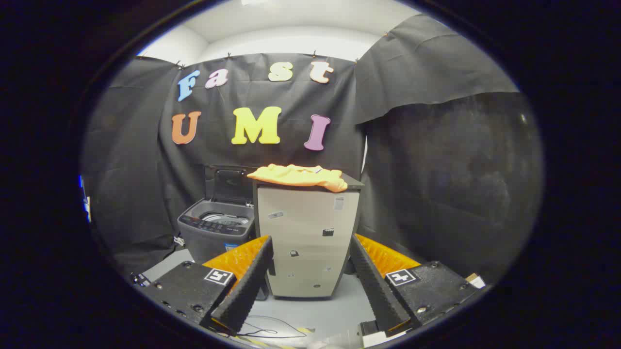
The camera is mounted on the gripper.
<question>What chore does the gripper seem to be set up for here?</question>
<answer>Probably doing laundry</answer>
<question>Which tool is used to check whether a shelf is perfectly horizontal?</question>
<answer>A spirit level</answer>
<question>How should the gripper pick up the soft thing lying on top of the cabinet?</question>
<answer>Pinch a raised fold of the fabric and lift it gently so it doesn't snag.</answer>
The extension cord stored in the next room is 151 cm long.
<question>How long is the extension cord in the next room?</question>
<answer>The extension cord in the next room is 151 cm long.</answer>
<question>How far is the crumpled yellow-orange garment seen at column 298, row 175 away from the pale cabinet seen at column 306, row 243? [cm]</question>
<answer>30.0</answer>
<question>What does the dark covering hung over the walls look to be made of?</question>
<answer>Black fabric</answer>
